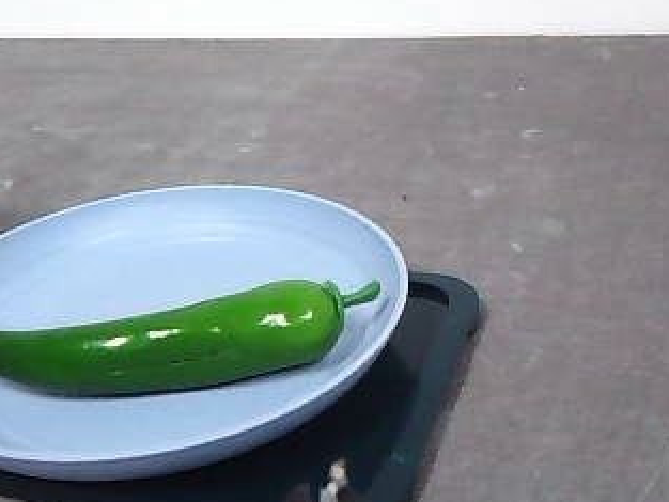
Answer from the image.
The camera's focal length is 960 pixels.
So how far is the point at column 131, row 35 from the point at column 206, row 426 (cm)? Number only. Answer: 54.0
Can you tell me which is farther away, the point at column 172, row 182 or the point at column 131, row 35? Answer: point at column 131, row 35
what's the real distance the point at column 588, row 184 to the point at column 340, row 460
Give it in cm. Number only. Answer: 24.6
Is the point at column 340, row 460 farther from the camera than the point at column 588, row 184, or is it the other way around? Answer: point at column 588, row 184
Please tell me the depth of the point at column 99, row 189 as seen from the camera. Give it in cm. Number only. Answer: 54.5
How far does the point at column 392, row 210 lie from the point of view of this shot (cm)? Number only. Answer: 49.2
